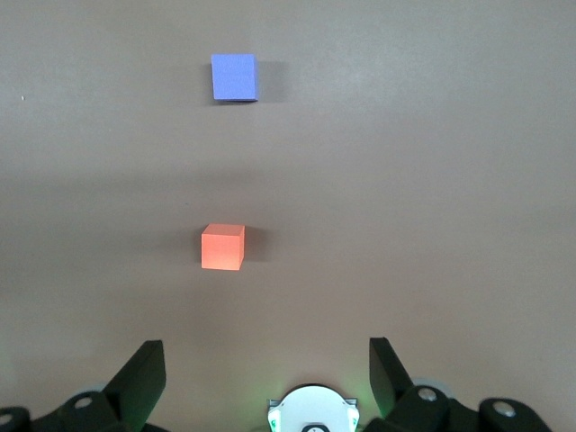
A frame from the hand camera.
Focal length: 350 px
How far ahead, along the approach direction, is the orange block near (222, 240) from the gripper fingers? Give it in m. 0.397 m.
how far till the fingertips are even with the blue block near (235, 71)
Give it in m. 0.351 m.
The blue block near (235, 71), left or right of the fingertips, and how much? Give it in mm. Left: 63 mm.
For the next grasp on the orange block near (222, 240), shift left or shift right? Left.
